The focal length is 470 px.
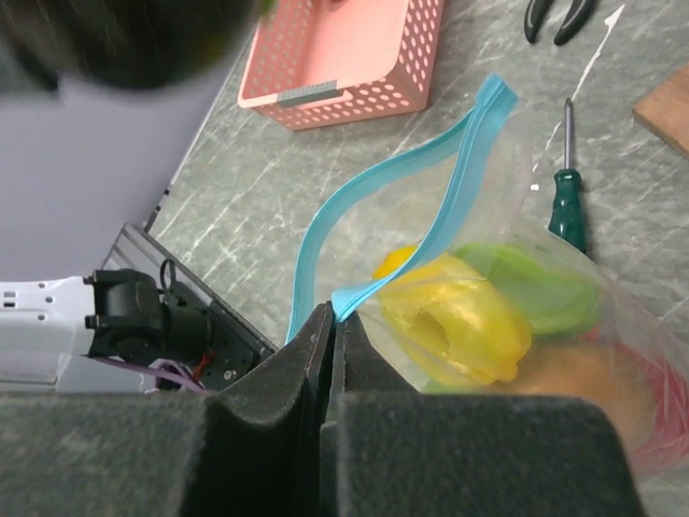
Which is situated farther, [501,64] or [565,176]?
[501,64]

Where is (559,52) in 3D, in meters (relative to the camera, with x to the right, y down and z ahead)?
(0.194, -0.186, 0.414)

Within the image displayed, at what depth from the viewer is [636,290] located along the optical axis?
0.328m

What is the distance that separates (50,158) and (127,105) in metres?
0.132

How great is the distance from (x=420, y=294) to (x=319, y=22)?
1.724 feet

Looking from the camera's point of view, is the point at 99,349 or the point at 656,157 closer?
the point at 656,157

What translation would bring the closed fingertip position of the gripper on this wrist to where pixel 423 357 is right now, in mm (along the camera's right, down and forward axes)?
(39, 27, 65)

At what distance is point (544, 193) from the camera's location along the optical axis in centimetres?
38.7

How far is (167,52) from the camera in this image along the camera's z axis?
0.362 ft

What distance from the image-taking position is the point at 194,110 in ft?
2.507

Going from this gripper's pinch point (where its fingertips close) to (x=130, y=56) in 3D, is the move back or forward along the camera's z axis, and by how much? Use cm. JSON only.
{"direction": "back", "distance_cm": 4.0}

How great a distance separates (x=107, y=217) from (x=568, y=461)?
81.2 cm

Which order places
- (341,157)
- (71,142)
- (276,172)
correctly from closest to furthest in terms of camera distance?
1. (341,157)
2. (276,172)
3. (71,142)

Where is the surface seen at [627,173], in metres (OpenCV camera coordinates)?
(0.218, -0.065, 0.353)

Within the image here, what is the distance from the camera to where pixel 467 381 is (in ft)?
0.695

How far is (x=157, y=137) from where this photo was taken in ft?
2.435

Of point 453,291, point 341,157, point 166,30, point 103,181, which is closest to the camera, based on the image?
point 166,30

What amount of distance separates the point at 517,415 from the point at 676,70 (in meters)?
0.435

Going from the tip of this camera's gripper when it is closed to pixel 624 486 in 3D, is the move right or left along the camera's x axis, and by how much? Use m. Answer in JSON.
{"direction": "right", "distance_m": 0.021}

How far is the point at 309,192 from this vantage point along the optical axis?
54.6cm

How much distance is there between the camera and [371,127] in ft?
1.701

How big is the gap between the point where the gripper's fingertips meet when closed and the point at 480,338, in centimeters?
8.9

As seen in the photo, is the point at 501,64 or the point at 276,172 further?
the point at 276,172

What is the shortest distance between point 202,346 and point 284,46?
1.239 ft

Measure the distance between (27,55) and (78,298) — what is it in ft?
1.290

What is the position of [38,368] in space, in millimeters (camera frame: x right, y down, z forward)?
(-484, 174, 743)

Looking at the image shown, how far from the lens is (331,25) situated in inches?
23.78
